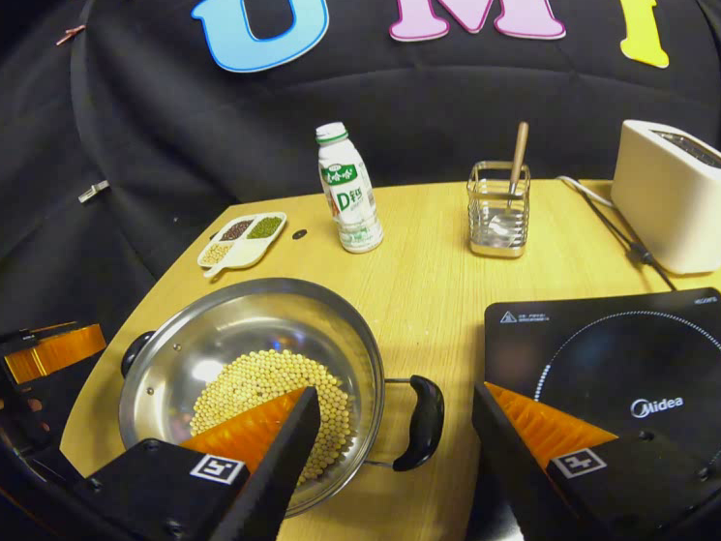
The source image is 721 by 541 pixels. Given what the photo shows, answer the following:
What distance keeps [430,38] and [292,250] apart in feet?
1.889

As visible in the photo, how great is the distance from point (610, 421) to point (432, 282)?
291 millimetres

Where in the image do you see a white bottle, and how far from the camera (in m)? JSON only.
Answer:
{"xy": [349, 188], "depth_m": 0.404}

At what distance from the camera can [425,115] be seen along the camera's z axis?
23.93 inches

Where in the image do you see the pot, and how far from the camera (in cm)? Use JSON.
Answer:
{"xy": [237, 326], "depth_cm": 35.6}

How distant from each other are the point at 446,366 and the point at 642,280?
0.292 meters

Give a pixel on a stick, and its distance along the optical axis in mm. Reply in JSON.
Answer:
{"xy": [519, 152], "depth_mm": 363}

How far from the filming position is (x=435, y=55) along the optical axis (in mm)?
493

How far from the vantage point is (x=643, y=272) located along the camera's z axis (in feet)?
0.932

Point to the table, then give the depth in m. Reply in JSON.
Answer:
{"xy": [430, 289], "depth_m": 0.391}

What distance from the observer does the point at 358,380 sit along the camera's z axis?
0.276 meters

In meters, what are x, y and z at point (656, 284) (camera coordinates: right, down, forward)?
(0.379, 0.026, 0.261)

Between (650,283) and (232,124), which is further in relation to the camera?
(232,124)

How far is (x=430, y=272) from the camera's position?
1.365ft

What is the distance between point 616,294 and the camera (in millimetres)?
280

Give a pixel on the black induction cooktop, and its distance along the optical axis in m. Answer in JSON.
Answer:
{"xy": [624, 375], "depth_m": 0.179}

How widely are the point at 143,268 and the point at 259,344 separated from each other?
0.744 m

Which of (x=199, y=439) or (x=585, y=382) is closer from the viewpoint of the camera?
(x=199, y=439)

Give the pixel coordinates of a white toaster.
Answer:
(680, 197)

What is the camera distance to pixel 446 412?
253 mm

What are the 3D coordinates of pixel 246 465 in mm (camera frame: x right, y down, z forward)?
(-40, 74, 78)

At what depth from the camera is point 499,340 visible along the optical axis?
0.245 meters

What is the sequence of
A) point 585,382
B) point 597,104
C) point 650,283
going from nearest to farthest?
1. point 585,382
2. point 650,283
3. point 597,104
